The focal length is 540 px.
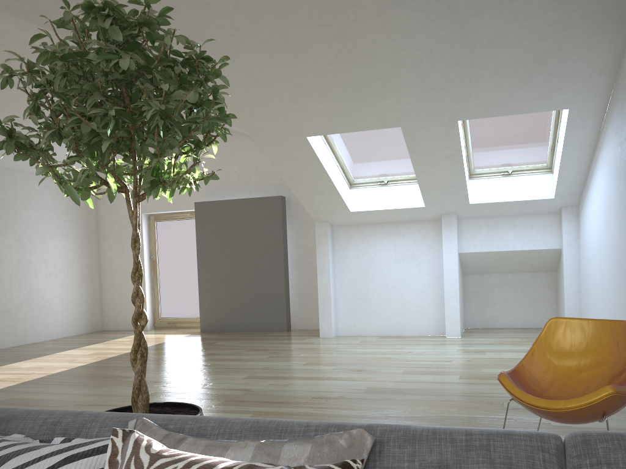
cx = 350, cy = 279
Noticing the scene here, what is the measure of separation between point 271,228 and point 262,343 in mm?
2167

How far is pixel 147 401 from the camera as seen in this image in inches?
76.8

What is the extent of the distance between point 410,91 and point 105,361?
4.77 metres

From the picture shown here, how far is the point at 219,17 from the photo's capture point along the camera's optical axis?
174 inches

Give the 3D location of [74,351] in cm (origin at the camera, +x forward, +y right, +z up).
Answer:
(761, -387, -101)

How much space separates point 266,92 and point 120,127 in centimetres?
384

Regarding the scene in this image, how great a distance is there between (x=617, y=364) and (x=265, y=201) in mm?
6955

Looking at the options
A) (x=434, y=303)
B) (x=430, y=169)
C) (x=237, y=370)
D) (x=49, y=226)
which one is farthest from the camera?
(x=49, y=226)

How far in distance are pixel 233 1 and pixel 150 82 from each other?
3022 millimetres

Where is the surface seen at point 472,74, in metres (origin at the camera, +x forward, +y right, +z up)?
(4.86, 1.10, 1.84)

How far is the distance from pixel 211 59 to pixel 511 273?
6990 mm

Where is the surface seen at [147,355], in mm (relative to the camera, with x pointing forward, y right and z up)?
(1948, -731, -274)

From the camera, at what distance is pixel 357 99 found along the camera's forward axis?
529 cm

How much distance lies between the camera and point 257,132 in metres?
5.92

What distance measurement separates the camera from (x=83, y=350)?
7693mm

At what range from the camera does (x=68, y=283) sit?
31.2 feet

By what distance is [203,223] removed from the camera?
30.5 feet

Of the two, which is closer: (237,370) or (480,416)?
(480,416)

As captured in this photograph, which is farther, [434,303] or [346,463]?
[434,303]

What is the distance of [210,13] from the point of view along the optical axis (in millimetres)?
4377

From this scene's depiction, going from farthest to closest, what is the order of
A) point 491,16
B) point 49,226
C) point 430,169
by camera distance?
point 49,226 → point 430,169 → point 491,16

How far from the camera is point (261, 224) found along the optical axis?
8999 millimetres

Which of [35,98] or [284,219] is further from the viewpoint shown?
[284,219]
